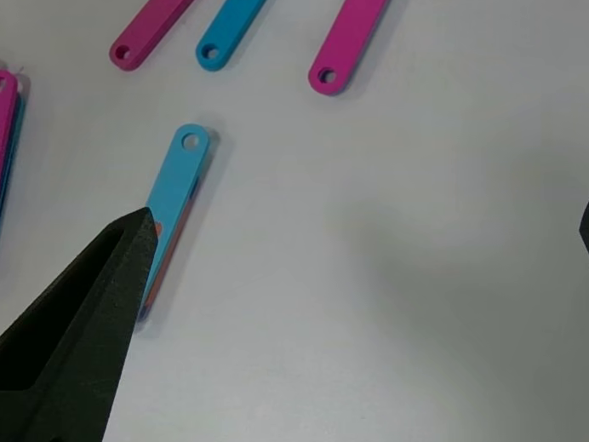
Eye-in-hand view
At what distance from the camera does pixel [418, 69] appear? 29.7 cm.
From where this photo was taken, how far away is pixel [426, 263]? 27.3 cm.
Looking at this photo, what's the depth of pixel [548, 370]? 25.1 cm.
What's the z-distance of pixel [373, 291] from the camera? 27.5 cm.
